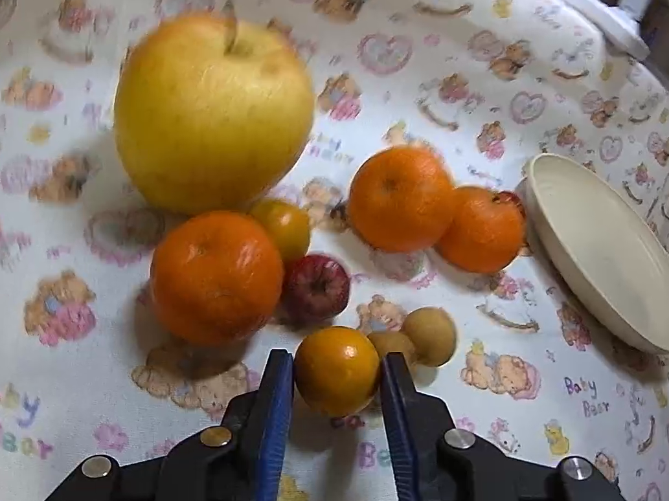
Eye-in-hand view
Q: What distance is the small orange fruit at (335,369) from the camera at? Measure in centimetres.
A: 11.1
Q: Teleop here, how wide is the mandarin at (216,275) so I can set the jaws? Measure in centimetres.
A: 4.4
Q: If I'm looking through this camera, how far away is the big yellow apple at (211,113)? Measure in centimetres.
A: 12.5
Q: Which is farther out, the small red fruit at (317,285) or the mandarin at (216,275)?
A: small red fruit
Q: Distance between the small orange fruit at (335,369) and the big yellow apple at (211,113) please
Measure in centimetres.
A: 9.2
